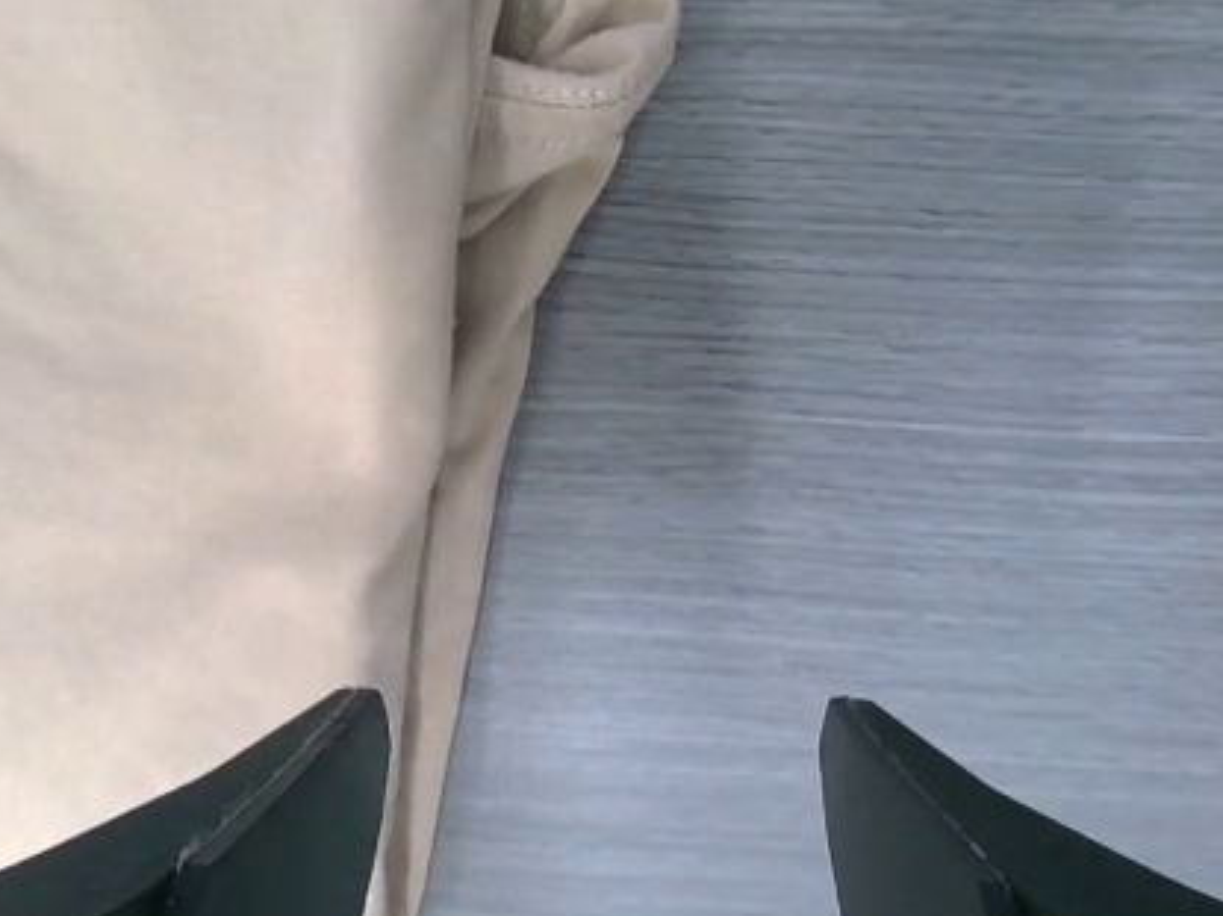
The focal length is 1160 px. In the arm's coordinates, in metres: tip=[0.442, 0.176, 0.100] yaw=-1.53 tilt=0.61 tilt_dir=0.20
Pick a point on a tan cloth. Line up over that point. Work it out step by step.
Tan cloth: at (98, 198)
Spot straight below the gripper: (647, 568)
Error right in the image ≈ -0.085 m
Error up in the image ≈ 0.066 m
Image right, in the arm's axes = (cos(yaw), sin(yaw)) = (cos(-1.53), sin(-1.53)) = (0.041, -0.999)
Image up, in the arm's axes = (-sin(yaw), cos(yaw)) = (0.999, 0.041)
Move = error right × image right + error up × image up = -0.085 × (0.041, -0.999) + 0.066 × (0.999, 0.041) = (0.062, 0.088) m
Target = tip + move = (0.442, 0.176) + (0.062, 0.088) = (0.504, 0.264) m
Distance to move = √(0.062² + 0.088²) = 0.108 m
Lined up before moving (within 0.02 m)? 0.108 ≥ 0.02, so no
